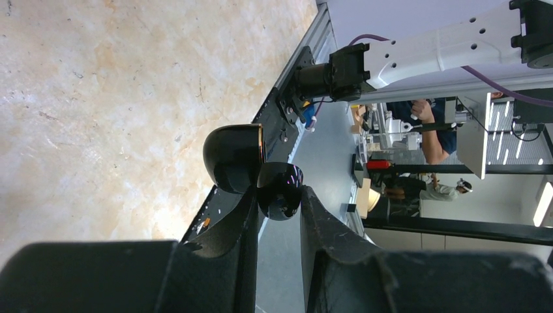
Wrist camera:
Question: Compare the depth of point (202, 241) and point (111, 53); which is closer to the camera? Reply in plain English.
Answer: The closer one is point (202, 241).

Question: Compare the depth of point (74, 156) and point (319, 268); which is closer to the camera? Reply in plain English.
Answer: The closer one is point (319, 268).

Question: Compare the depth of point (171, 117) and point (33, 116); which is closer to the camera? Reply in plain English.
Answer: The closer one is point (33, 116).

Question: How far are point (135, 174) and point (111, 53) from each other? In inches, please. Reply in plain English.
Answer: The distance is about 4.1 inches.

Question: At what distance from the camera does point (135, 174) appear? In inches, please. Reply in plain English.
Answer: Roughly 10.0 inches.

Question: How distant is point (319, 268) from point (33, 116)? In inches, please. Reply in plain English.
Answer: ~8.5 inches

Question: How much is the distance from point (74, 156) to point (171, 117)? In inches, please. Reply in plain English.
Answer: Approximately 4.0 inches.

